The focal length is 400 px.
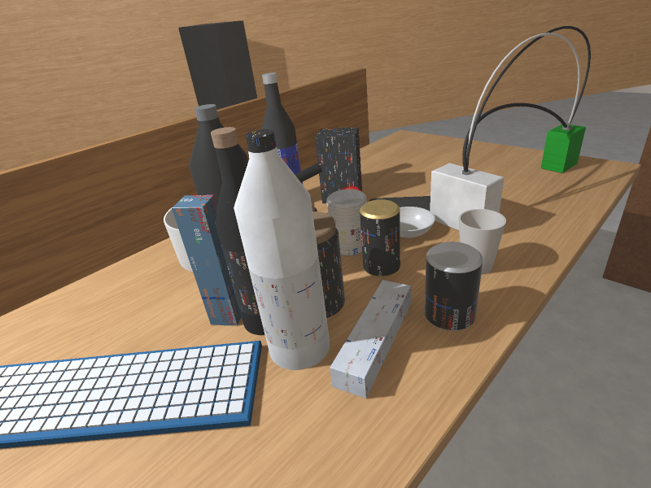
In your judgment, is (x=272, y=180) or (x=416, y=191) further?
(x=416, y=191)

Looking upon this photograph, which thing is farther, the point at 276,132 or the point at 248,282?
the point at 276,132

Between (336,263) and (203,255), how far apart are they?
19.0cm

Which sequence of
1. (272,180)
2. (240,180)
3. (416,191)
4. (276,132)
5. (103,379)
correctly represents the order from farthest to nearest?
(416,191) → (276,132) → (103,379) → (240,180) → (272,180)

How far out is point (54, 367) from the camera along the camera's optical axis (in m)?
0.573

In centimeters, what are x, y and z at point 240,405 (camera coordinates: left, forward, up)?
(10.3, 48.4, -19.5)

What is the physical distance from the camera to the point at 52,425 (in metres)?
0.486

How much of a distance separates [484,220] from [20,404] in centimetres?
73.0

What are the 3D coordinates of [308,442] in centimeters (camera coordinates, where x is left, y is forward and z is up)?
(1.9, 45.2, -22.5)

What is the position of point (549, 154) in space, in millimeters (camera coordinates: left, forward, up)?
(-554, 989, 222)

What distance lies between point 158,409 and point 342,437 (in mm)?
229

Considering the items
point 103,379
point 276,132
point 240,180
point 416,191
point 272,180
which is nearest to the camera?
point 272,180

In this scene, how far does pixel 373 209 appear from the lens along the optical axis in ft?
2.158

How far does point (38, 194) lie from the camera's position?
83.3 cm

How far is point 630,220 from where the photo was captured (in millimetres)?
1467

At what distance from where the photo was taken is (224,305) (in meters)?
0.611

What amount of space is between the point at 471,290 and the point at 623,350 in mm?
1137

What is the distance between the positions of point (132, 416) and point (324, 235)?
0.328 meters

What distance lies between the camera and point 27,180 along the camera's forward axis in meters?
0.812

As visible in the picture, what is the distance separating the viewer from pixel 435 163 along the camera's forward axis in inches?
44.37

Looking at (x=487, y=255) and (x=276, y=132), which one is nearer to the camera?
(x=487, y=255)

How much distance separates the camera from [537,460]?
1.044 metres

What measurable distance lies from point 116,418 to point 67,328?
26.3 cm
